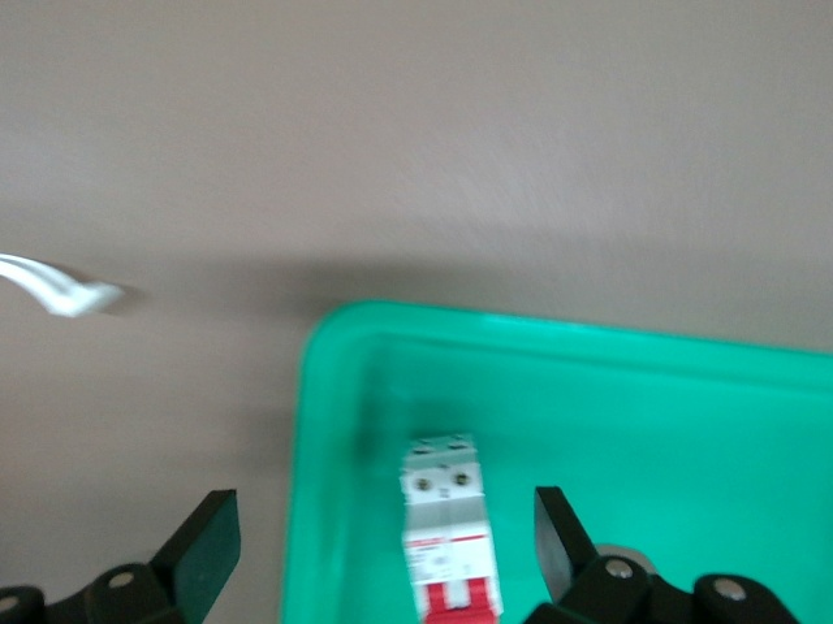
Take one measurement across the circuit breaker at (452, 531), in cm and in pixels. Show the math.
Actual span: about 3.6 cm
Edges: (404, 540), (488, 526)
Span in pixels = sqrt((488 - 404)^2 + (540 - 526)^2) = 85 px
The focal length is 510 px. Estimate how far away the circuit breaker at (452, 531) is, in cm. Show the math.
Distance from the camera = focal length * actual span / span in pixels = 510 * 3.6 / 85 = 21.6 cm
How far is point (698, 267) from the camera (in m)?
0.25
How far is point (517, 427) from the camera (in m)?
0.26
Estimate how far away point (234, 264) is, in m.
0.26
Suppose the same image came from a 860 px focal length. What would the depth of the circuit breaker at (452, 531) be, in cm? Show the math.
Distance from the camera = focal length * actual span / span in pixels = 860 * 3.6 / 85 = 36.4 cm
